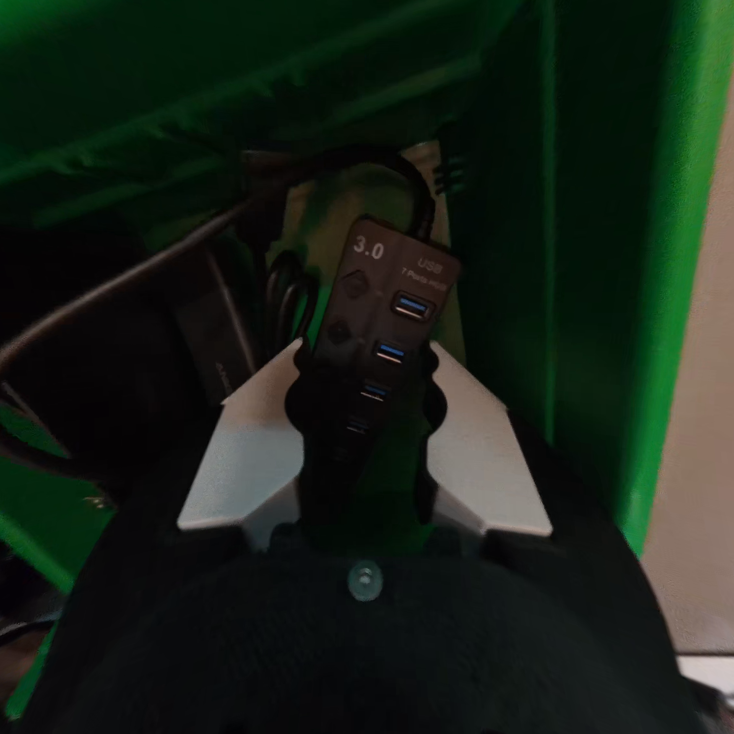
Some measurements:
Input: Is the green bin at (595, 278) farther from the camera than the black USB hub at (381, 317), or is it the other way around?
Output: the black USB hub
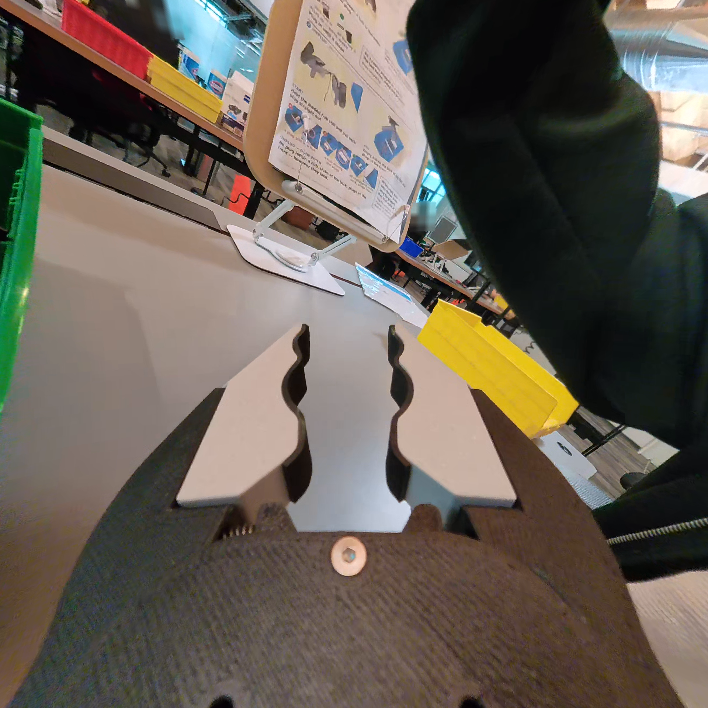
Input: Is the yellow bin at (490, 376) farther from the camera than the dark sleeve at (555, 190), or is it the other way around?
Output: the yellow bin
